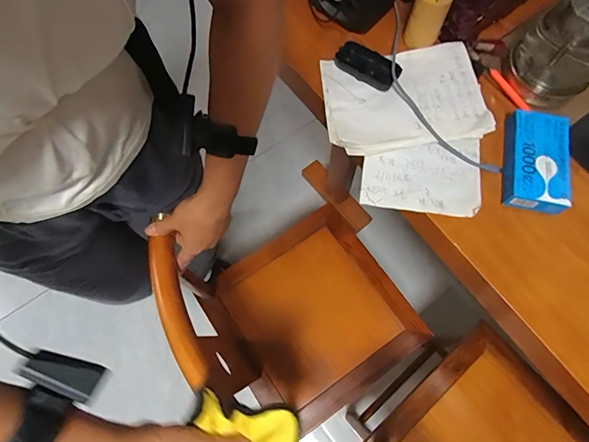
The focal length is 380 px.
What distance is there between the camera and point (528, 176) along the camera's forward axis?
568 mm

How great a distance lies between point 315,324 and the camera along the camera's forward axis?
2.783 ft

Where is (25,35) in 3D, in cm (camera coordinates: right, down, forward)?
(-17.0, -11.8, 24.9)

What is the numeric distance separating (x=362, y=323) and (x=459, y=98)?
1.628 ft

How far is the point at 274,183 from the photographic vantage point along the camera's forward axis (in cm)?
135.6

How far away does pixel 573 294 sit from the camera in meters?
0.551

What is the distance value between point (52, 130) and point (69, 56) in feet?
0.305

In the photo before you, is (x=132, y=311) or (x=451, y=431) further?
(x=132, y=311)

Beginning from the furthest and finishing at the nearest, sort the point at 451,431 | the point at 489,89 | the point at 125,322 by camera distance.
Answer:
the point at 125,322
the point at 451,431
the point at 489,89

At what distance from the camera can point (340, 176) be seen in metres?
1.364

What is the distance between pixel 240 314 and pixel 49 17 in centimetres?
68.5

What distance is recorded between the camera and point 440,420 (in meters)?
0.770

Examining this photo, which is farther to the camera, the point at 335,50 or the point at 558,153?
the point at 335,50

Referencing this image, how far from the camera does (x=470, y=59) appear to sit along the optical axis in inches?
26.00

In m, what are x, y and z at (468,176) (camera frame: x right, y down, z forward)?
(0.281, -0.072, 0.611)

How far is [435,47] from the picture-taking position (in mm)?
669

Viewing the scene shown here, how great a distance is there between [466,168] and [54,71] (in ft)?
1.844

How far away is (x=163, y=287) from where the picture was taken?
0.510 metres

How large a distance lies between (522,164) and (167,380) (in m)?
1.122

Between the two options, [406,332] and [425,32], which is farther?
[406,332]

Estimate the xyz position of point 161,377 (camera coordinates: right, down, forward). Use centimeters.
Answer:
(-41.4, 48.9, 118.3)

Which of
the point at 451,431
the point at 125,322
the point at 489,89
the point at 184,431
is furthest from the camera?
the point at 125,322

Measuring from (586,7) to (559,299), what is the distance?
0.408 m
